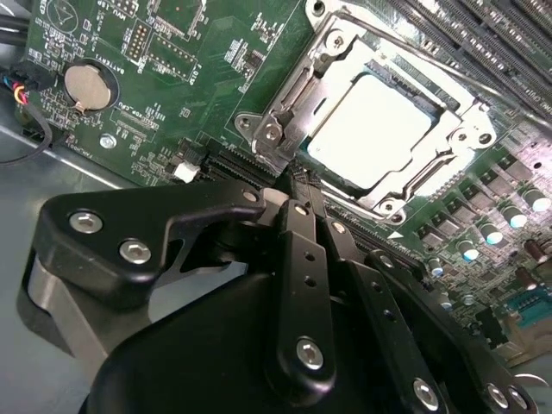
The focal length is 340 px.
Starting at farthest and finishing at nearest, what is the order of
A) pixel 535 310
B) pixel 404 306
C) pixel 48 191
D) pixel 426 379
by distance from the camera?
pixel 535 310, pixel 48 191, pixel 404 306, pixel 426 379

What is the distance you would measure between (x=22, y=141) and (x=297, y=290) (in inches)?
6.29

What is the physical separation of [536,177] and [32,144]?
24.4 cm

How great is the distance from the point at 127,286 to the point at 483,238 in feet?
0.613

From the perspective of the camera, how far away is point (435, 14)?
12.5 cm

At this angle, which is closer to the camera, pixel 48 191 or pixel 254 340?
pixel 254 340

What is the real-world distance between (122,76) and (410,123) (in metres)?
0.127

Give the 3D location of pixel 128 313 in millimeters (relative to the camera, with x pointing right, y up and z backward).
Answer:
(-29, -22, -69)

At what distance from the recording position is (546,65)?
0.438 ft

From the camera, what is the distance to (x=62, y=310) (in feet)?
0.225

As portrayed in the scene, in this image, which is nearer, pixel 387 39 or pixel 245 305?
pixel 245 305

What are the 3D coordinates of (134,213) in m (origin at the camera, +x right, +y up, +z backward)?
(-0.032, -0.002, -0.079)

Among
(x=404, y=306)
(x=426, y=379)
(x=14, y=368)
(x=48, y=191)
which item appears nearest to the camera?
(x=426, y=379)

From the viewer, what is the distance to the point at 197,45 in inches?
5.52

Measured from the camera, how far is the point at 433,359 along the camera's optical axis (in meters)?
0.092

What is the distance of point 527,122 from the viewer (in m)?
0.148

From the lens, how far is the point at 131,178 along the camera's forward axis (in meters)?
0.180

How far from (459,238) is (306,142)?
104mm

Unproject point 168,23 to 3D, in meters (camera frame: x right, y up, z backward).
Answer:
(-0.042, 0.073, -0.136)

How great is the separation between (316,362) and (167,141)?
0.134m

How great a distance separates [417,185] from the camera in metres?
0.164

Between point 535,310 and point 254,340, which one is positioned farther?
point 535,310

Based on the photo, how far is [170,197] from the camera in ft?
0.296
